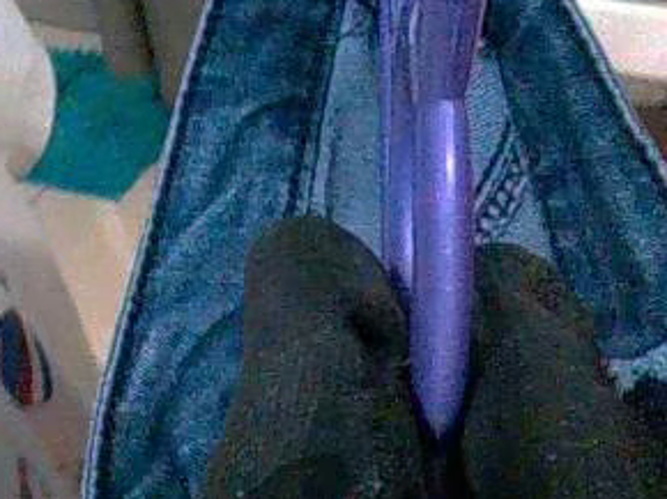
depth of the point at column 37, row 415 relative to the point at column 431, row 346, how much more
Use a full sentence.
Depth-wise, the point at column 37, row 415 exceeds the point at column 431, row 346 by 350 mm.
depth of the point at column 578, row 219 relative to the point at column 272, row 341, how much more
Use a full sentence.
Depth-wise, the point at column 578, row 219 exceeds the point at column 272, row 341 by 77 mm.
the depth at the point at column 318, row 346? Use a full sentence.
The camera depth at the point at column 318, row 346 is 71 mm.
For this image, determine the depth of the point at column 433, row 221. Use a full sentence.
From where the picture was taken, the point at column 433, row 221 is about 78 mm away.
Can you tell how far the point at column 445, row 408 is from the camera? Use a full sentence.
The point at column 445, row 408 is at a depth of 75 mm.
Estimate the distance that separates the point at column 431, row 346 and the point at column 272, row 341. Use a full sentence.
Taking depth into account, the point at column 431, row 346 and the point at column 272, row 341 are 13 mm apart.
